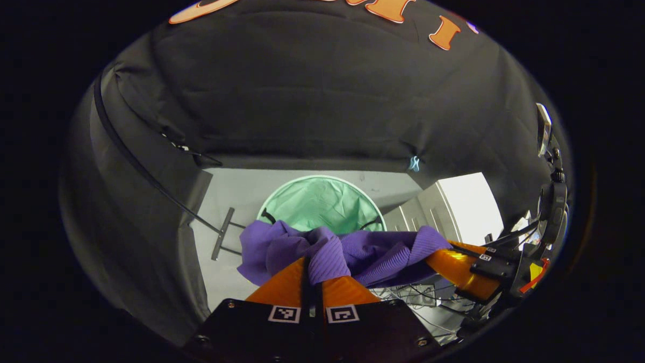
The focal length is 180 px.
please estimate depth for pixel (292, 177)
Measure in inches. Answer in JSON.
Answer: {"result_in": 34.8}
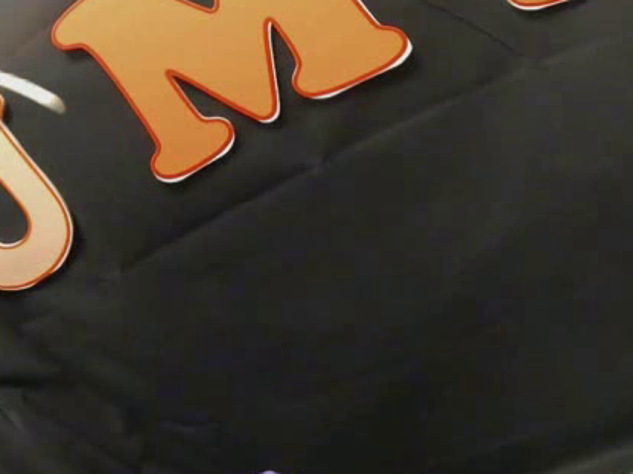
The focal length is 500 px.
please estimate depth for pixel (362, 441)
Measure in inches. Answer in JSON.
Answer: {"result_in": 33.1}
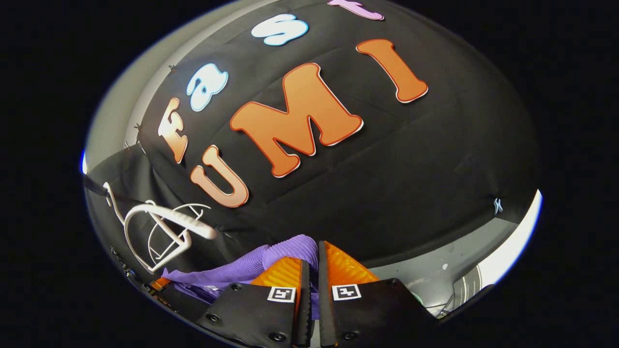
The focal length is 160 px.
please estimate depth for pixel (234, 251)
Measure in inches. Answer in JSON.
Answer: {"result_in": 32.7}
